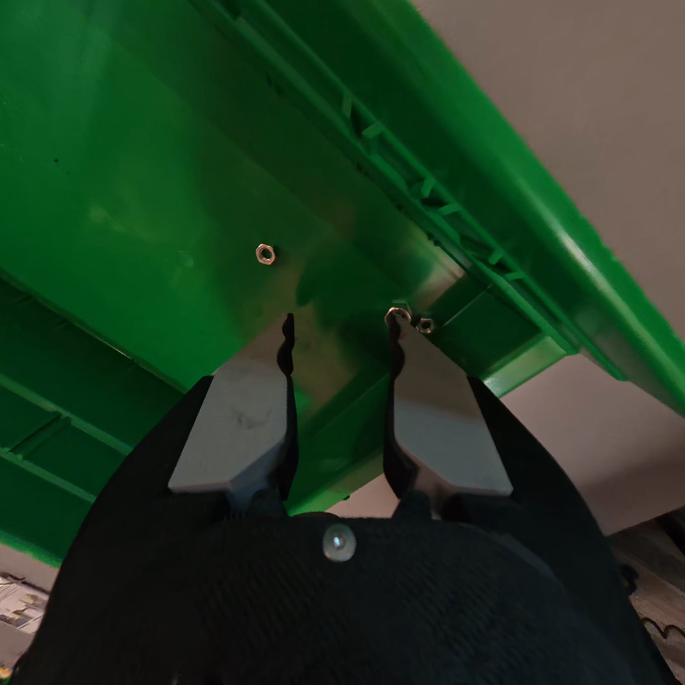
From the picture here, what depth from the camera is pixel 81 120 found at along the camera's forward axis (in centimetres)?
13.1

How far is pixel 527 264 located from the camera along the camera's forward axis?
6.2cm

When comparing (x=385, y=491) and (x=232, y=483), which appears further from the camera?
(x=385, y=491)

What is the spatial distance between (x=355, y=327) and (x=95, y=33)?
0.541ft

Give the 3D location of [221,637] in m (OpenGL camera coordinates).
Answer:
(-0.017, -0.041, -0.040)

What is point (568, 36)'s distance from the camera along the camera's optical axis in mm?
103

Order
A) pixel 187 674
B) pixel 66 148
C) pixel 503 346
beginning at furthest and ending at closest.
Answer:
pixel 66 148 → pixel 503 346 → pixel 187 674

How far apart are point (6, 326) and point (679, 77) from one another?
0.33 meters

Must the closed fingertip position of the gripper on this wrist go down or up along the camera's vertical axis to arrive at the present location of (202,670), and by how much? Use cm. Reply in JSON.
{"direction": "down", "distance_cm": 5.8}

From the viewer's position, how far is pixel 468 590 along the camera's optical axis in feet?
0.15

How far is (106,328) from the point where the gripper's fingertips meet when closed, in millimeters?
156

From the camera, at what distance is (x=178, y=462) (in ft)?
0.22

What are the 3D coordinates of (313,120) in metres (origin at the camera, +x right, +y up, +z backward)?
(-0.012, 0.090, -0.116)

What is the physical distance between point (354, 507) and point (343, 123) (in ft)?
0.88

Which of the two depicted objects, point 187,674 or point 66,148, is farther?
point 66,148

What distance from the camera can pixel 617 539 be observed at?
4.295 feet

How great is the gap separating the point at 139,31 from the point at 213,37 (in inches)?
1.20

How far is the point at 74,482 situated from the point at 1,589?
25.10 inches

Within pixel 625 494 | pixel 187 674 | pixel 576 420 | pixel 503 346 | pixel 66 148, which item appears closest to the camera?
pixel 187 674

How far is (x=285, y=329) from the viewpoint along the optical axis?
0.12 meters

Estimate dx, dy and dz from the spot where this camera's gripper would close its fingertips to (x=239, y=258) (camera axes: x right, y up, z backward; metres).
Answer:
(-0.054, 0.030, -0.001)

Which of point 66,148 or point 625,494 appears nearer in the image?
point 66,148

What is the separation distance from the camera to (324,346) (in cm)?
17.3

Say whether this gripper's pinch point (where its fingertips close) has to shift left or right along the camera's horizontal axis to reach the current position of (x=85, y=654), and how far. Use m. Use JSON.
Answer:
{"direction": "left", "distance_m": 0.034}

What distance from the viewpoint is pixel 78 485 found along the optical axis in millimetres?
143

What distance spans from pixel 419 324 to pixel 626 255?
0.10 m

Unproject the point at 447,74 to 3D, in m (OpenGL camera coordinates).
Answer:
(0.013, 0.034, -0.036)
